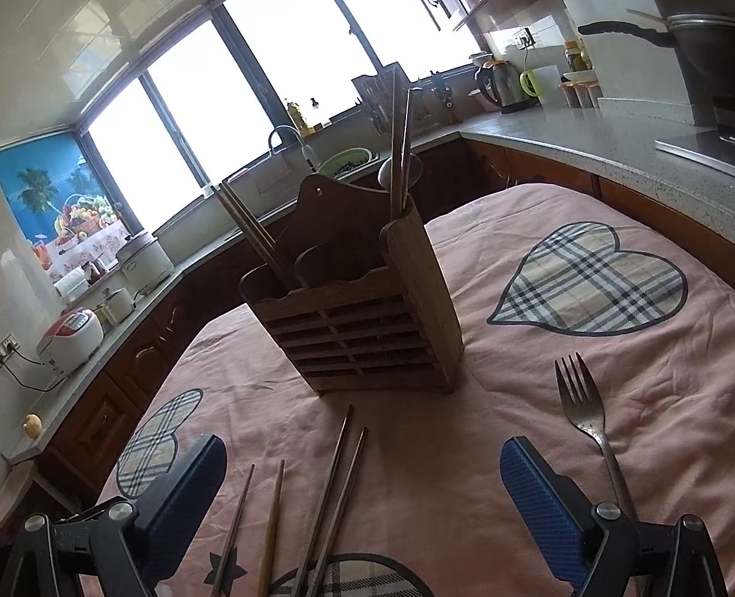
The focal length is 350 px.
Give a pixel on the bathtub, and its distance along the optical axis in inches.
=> I'd need a view that shows the bathtub, and this one doesn't.
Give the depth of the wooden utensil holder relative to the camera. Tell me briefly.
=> About 9.3 inches from the camera.
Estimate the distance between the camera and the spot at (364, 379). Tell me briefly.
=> Somewhere near 10.9 inches.
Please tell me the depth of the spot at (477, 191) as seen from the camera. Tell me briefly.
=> The depth is 50.4 inches.
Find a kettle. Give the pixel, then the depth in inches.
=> (505, 87), 43.6 inches
